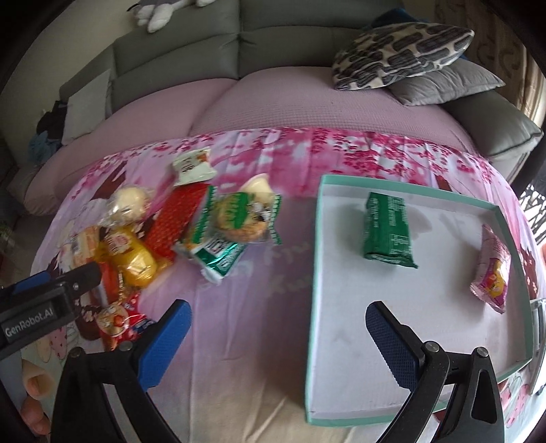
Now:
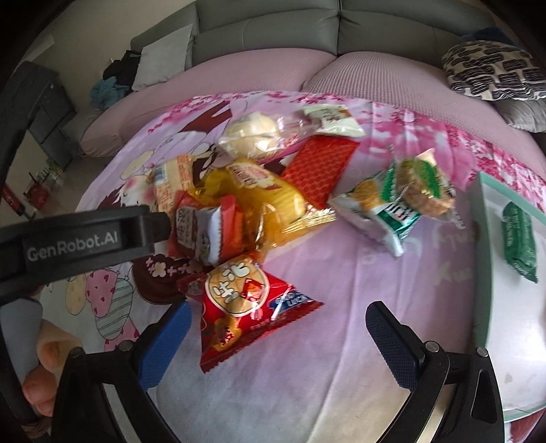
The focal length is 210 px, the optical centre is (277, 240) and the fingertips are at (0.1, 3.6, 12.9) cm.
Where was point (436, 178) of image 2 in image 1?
[249, 205]
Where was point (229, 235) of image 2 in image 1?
[110, 287]
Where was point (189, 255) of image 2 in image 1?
[99, 303]
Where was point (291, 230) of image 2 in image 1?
[142, 278]
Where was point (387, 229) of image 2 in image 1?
[202, 264]
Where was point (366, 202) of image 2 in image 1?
[189, 245]
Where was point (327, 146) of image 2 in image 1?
[182, 196]
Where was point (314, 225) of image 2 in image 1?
[164, 268]
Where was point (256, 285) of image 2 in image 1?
[120, 317]
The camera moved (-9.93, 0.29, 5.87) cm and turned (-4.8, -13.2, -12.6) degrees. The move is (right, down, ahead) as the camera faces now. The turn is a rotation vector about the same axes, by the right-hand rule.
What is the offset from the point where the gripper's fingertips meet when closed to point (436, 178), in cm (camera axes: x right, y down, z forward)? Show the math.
In image 1: (249, 205)
Lens distortion: too large to triangulate
Depth by eye ≈ 12.4 cm
Right of the camera ≈ 12.5 cm
Down from the camera ≈ -4.9 cm
From the fingertips = (right, down, depth) - fingertips = (12.5, -4.9, 12.4) - (0.1, 3.6, 12.9) = (12.4, -8.5, -0.5) cm
Between the fingers? no
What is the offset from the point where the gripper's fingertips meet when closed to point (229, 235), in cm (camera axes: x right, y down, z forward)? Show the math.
In image 1: (110, 287)
Lens distortion: too large to triangulate
Depth by eye ≈ 13.1 cm
Right of the camera = (x - centre x) × depth / focal length = (229 - 277) × 13.1 / 210 = -3.0 cm
Down from the camera = (y - centre y) × depth / focal length = (235 - 240) × 13.1 / 210 = -0.3 cm
From the fingertips = (right, down, depth) - fingertips = (-3.0, -0.3, 13.1) - (0.1, 3.6, 12.9) = (-3.1, -3.9, 0.2) cm
Between the fingers? no
